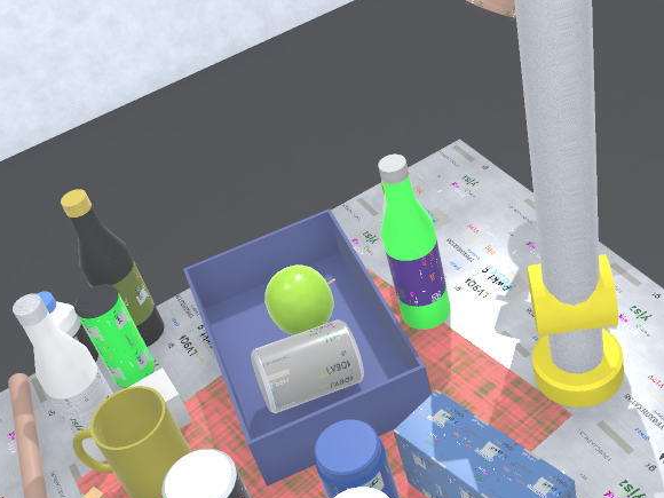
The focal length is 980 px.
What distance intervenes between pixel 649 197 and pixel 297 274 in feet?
5.488

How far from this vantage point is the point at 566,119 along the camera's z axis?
2.514ft

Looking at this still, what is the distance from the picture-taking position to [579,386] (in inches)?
40.19

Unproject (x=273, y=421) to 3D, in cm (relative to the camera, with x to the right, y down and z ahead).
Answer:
(-6.7, 19.5, 111.7)

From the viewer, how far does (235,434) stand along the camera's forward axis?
1120 millimetres

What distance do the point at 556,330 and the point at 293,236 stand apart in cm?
40.1

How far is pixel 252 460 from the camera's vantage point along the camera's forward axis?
1.088 meters

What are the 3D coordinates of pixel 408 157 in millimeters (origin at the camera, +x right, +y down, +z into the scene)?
(224, -269, 2882)

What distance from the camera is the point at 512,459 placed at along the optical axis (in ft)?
2.984

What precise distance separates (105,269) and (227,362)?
0.602ft

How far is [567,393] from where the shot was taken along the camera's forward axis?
1028 mm

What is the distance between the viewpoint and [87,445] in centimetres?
111.6

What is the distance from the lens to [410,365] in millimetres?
1101

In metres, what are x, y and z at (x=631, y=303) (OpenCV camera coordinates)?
(0.344, 0.063, 1.131)

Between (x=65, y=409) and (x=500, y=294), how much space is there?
1.700 ft

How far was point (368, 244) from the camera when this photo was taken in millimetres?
1303
